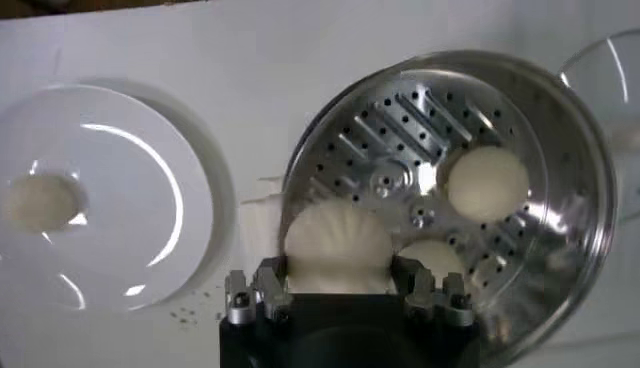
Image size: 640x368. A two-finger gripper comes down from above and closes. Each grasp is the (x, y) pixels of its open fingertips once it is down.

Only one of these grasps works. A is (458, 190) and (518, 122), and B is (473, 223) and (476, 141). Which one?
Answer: B

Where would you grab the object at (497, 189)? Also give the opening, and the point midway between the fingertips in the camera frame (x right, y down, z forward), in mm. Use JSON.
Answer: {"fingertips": [[463, 222], [501, 141]], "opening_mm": 90, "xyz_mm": [162, -3, 334]}

